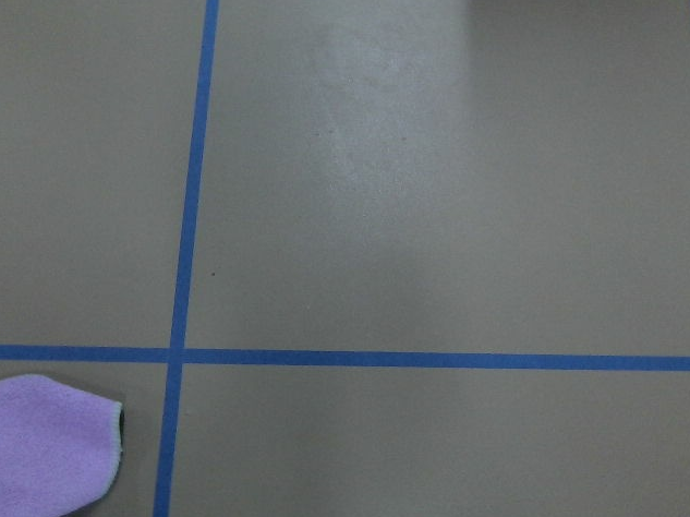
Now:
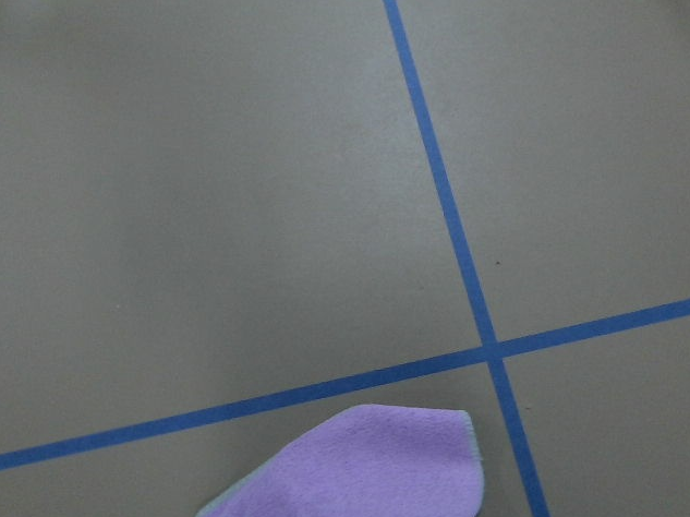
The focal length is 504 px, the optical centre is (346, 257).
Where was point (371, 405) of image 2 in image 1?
[39, 377]
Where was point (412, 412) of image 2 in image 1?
[70, 393]
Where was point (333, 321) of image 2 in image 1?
[42, 289]
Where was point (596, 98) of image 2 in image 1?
[365, 143]
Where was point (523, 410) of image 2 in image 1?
[183, 415]
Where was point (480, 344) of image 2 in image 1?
[168, 345]
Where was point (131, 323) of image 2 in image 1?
out of view
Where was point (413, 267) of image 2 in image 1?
[135, 258]
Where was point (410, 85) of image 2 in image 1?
[200, 81]
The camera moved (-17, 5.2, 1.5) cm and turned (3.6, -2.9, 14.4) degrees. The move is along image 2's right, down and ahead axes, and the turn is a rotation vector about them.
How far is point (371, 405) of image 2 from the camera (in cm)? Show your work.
In image 1: (39, 377)
Lens distortion: small
Corrected for the turn = (39, 377) rotated by (-3.6, 2.9, -14.4) degrees = (109, 477)
Shift in x = 109 - 371 = -262 px
Pixels from centre = 109 - 346 = -237 px
Depth = (focal length * move right - pixels from centre * move ahead) / shift = (504 * (-17) - (-237) * 1.5) / (-262) = (-8568 - (-355.5)) / (-262) = -8212.5 / (-262) = 31.3 cm
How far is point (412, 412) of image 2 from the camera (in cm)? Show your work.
In image 1: (70, 393)
Lens distortion: small
Corrected for the turn = (70, 393) rotated by (-3.6, 2.9, -14.4) degrees = (142, 485)
Shift in x = 142 - 412 = -270 px
Pixels from centre = 142 - 346 = -204 px
Depth = (focal length * move right - pixels from centre * move ahead) / shift = (504 * (-17) - (-204) * 1.5) / (-270) = (-8568 - (-306)) / (-270) = -8262 / (-270) = 30.6 cm
